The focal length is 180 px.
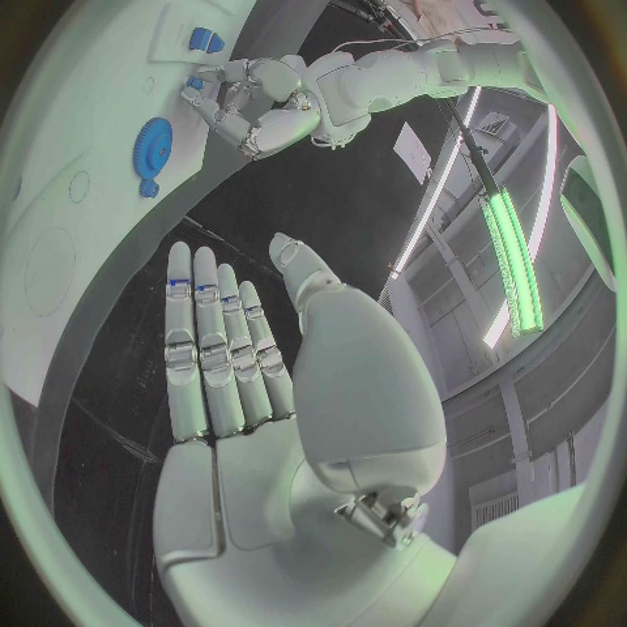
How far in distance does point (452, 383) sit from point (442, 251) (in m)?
1.47

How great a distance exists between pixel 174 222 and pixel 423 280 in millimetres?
3399

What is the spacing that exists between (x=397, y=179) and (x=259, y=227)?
2.778 feet

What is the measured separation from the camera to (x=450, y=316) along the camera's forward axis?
6.939ft

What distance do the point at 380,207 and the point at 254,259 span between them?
76.3 centimetres

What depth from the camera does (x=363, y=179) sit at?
2.736ft

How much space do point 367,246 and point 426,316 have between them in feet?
7.55

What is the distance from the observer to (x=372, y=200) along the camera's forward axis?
2.923ft

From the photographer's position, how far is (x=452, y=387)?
181.7 centimetres

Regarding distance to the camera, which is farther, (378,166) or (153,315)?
(378,166)

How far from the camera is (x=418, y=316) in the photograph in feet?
8.17

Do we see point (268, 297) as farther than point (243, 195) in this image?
Yes

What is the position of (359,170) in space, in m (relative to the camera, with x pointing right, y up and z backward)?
(0.288, 0.621, -0.811)

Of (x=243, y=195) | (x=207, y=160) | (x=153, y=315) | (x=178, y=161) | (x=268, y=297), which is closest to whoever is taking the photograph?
(x=178, y=161)

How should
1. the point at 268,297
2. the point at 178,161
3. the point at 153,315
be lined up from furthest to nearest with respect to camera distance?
the point at 268,297 → the point at 153,315 → the point at 178,161

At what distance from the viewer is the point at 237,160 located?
0.44m

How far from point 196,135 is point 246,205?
58.3cm

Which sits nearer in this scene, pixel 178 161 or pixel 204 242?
pixel 178 161

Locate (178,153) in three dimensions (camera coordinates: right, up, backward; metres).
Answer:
(-0.191, 0.191, -0.178)

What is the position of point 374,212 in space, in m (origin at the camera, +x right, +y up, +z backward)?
(0.393, 0.471, -0.918)

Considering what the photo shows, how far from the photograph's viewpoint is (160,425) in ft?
1.55

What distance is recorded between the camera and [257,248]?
85.9cm

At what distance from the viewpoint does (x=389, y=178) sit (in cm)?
85.6
